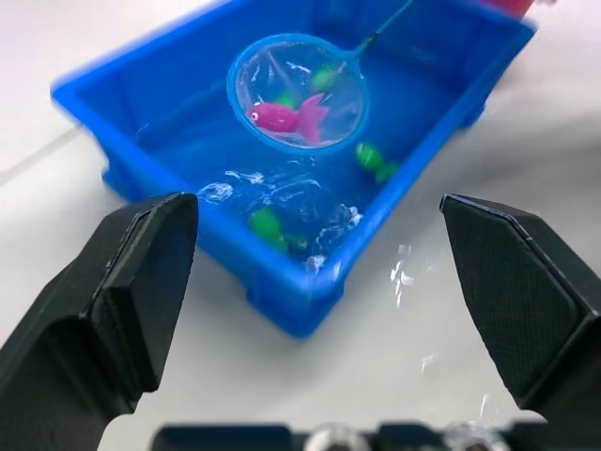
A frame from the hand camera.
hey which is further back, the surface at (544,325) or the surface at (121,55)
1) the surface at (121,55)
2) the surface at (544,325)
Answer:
1
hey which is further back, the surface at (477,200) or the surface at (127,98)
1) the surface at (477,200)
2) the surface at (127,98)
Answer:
2
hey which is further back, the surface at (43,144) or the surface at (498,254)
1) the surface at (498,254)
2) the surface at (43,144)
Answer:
2
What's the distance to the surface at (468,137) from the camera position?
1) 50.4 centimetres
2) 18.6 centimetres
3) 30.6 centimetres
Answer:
3
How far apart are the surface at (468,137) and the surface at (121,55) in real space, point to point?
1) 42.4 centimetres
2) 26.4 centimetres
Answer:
2
